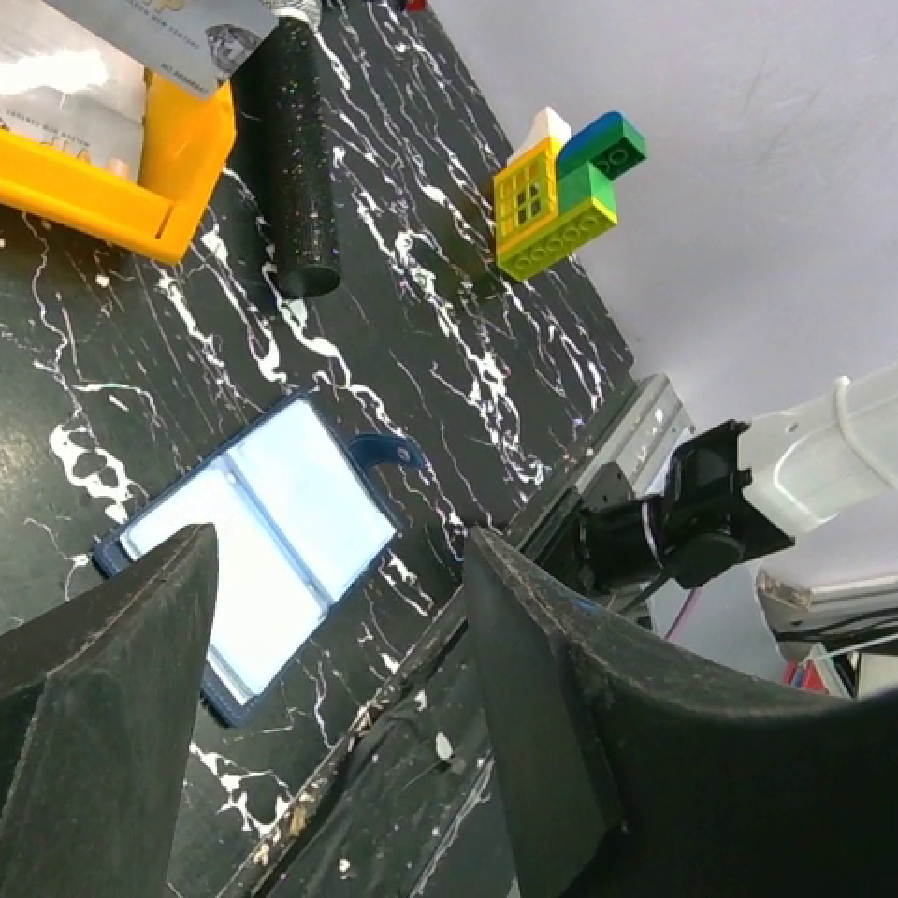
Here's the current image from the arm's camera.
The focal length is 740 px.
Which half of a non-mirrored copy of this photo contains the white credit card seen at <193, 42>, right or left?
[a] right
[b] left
[b]
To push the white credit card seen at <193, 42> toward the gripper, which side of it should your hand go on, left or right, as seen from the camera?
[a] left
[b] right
[a]
